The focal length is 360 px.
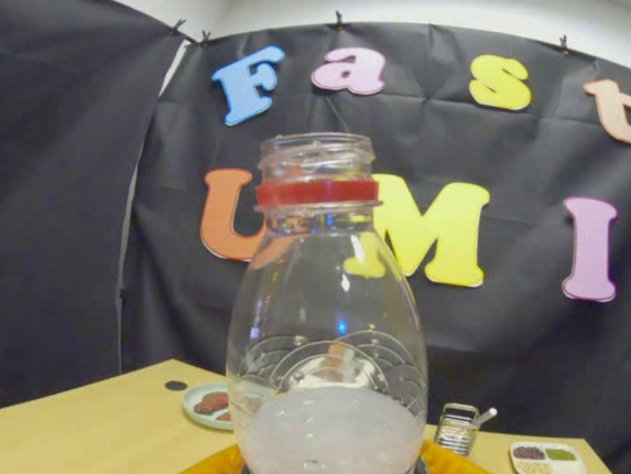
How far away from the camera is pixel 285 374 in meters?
0.082

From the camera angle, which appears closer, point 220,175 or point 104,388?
point 104,388

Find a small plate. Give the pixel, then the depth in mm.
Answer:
[206, 405], 660 mm

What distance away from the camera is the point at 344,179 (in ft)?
0.300

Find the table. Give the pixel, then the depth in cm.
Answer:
[57, 445], 41.5 cm

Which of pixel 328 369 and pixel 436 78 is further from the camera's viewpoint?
pixel 436 78

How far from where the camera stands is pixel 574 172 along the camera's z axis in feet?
2.646

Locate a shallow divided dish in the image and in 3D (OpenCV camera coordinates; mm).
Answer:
(547, 461), at (434, 447, 435)

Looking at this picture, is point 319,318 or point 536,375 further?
point 536,375

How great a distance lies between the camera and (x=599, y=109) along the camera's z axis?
0.821 m

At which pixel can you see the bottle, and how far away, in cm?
[327,357], 8.1 cm

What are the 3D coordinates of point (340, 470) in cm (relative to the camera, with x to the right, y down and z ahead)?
(0.6, 7.0, 7.7)

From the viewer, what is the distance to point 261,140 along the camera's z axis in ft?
3.759

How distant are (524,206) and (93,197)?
4.349 ft

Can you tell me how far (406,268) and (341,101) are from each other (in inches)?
25.66

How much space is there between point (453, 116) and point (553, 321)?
0.705 m

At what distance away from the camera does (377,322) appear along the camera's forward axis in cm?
8.5

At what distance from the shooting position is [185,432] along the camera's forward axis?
0.553 meters

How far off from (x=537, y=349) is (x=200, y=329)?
0.939 meters

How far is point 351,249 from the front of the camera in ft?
0.299

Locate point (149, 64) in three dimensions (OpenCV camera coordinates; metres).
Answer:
(-0.698, -0.886, 1.261)
